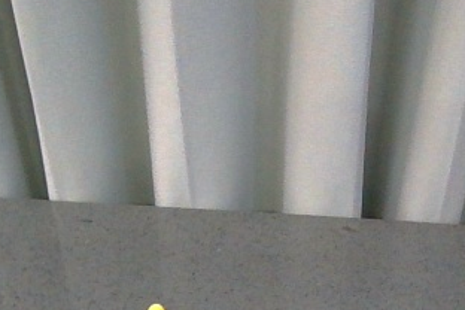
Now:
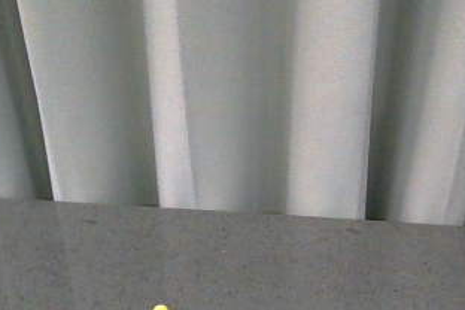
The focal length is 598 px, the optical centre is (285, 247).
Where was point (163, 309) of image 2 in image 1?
[158, 308]
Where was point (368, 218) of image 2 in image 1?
[364, 216]
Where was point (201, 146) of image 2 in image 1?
[197, 145]
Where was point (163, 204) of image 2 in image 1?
[158, 203]
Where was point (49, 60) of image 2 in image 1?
[44, 59]
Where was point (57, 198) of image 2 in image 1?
[52, 198]
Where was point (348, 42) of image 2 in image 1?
[343, 40]
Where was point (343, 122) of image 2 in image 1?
[339, 121]
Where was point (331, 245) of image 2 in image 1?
[327, 243]
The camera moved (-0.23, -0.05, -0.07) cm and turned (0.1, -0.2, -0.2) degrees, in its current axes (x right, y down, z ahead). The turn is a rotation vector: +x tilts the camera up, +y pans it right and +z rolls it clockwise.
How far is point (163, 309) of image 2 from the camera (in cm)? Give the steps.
In image 1: (158, 308)
Lens distortion: small
With the camera's turn undone = (158, 308) rotated by (-0.1, 0.2, 0.2) degrees = (160, 309)
Shift in x = 160 - 163 = -3 px, too small to triangulate
Depth by eye ≈ 49.5 cm
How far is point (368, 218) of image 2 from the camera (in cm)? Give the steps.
In image 1: (364, 216)
Lens distortion: small
With the camera's turn undone = (364, 216) rotated by (-0.1, 0.2, 0.2) degrees = (366, 217)
Shift in x = 366 - 368 = -2 px, too small to triangulate
Depth by eye ≈ 70.5 cm
